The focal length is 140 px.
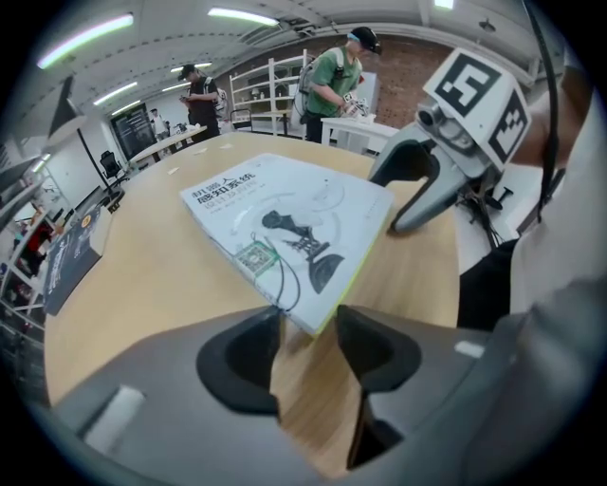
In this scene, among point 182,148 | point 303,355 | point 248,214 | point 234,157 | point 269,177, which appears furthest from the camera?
point 182,148

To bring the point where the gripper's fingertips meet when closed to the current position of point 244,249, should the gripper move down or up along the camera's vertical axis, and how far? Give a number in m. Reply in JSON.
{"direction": "up", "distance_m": 0.042}

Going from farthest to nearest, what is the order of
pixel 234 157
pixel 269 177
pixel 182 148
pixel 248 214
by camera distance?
pixel 182 148 → pixel 234 157 → pixel 269 177 → pixel 248 214

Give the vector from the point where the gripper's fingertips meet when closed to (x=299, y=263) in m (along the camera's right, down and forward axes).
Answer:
(-0.013, -0.032, 0.000)

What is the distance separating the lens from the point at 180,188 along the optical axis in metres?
0.242

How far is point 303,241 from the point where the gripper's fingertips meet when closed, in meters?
0.051

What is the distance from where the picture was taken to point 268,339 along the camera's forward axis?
7.3 centimetres

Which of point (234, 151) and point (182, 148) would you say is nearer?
point (234, 151)

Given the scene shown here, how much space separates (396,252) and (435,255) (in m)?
0.060

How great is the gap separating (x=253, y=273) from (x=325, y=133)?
4.520 ft

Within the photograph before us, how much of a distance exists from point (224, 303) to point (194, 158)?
49.7cm

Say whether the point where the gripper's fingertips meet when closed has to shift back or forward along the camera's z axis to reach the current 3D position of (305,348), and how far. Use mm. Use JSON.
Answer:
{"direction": "back", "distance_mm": 21}

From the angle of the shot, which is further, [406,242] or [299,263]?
[406,242]

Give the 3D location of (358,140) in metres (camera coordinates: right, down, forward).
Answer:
(0.962, -1.739, 2.262)

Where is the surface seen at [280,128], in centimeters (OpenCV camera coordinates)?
(-67.5, -286.4, 327.8)

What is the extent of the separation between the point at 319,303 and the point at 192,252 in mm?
153

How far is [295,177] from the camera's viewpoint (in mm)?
193

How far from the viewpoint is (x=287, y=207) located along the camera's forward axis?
6.04 inches

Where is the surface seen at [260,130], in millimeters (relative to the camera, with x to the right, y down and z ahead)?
(-1325, -3088, 3547)

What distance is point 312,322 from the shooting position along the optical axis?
83 millimetres

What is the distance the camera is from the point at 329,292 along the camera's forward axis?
0.314 ft

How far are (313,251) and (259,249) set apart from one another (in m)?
0.046

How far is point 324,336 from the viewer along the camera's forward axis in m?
0.095

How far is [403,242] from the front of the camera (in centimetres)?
15.4

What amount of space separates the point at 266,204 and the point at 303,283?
9.9 cm

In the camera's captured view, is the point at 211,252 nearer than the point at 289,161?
Yes

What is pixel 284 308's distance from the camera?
0.293ft
